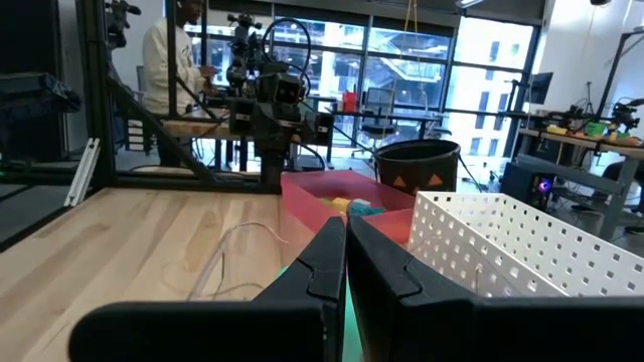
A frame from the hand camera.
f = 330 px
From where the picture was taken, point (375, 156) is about 26 in away.
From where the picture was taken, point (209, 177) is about 29 in away.
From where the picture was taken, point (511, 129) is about 174 in away.
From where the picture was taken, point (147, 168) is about 32 in away.
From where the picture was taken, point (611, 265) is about 13 in away.
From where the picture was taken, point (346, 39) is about 168 in away.
